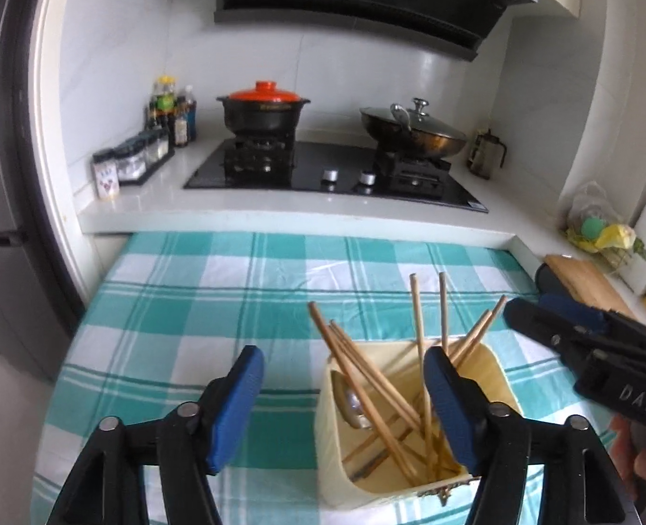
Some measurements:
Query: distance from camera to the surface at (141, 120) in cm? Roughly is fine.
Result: about 71 cm
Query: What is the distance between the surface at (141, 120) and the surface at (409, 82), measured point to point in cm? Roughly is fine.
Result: about 92 cm
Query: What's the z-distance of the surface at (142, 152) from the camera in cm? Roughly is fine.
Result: about 60 cm
